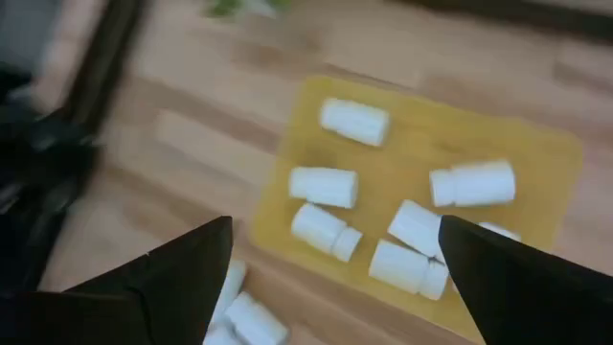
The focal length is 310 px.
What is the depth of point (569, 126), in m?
0.298
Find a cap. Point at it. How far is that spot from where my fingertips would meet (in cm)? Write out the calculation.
Where the fingertips would meet: pixel (337, 227), depth ≈ 10.9 cm
Cap: pixel (350, 236), depth ≈ 31.6 cm
Ahead = object depth − fingertip depth = 31.6 − 10.9 = 20.7 cm
Right of the fingertips ≈ 3.3 cm
Down from the fingertips ≈ 4.5 cm
Straight-line distance = √(ahead² + right² + down²) = √(20.7² + 3.3² + 4.5²) = 21.4 cm
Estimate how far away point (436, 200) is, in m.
0.304
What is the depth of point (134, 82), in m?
0.467
